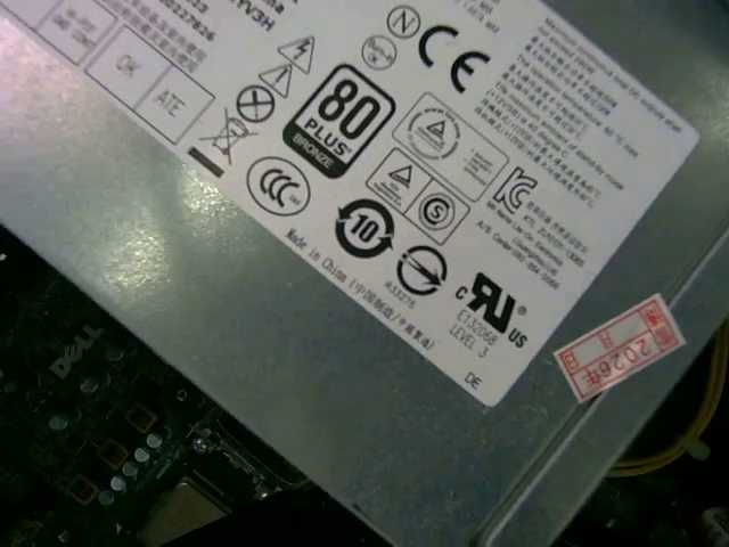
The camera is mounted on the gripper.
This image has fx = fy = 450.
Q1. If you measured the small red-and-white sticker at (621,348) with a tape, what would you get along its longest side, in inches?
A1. about 0.6 inches

